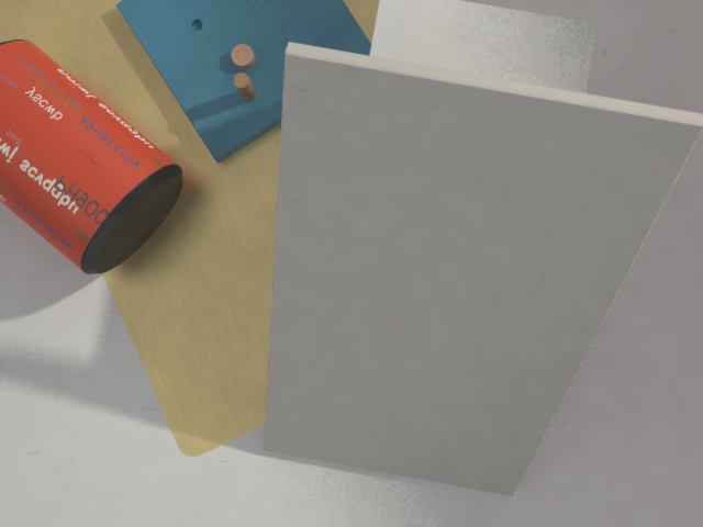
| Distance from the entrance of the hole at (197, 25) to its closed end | 0.4 cm |
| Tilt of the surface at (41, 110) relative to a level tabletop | 25° |
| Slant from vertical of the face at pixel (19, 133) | 90° |
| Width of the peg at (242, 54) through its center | 1.2 cm |
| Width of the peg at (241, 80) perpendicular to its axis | 0.8 cm |
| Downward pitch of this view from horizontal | 87° |
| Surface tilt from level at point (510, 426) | 48° |
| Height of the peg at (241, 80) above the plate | 3.0 cm |
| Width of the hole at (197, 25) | 0.7 cm |
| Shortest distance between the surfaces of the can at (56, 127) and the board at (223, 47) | 2.2 cm |
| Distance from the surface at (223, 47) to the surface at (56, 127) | 10.9 cm |
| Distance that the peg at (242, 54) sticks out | 0.8 cm |
